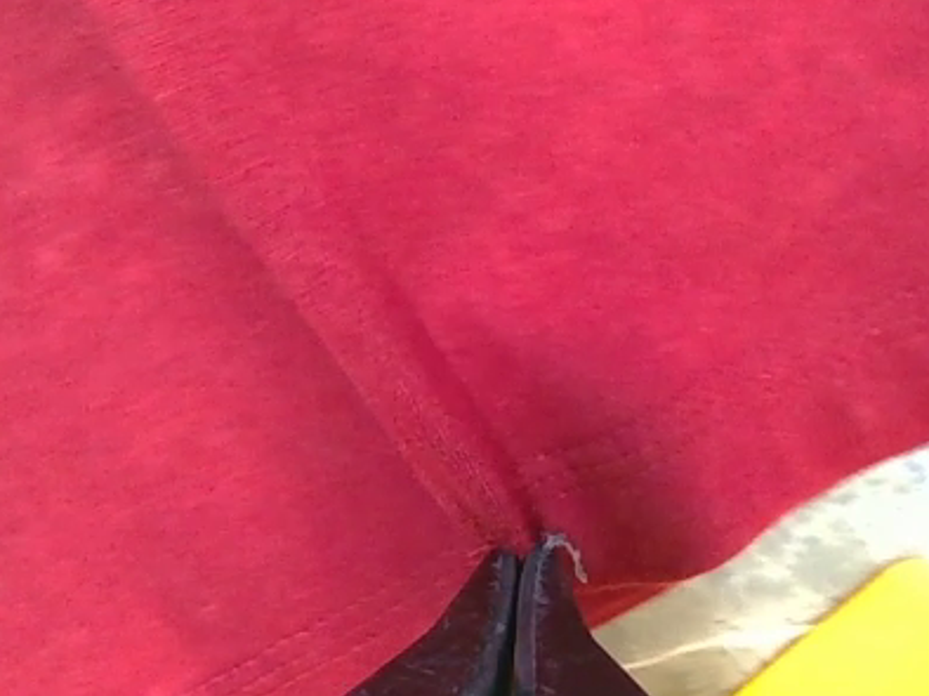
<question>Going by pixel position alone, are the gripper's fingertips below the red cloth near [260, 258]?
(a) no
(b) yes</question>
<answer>(b) yes</answer>
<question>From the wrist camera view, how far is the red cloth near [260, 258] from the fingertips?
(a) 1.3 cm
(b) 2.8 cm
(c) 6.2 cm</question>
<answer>(c) 6.2 cm</answer>
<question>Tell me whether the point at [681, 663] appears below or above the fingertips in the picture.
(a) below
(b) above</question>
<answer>(a) below</answer>
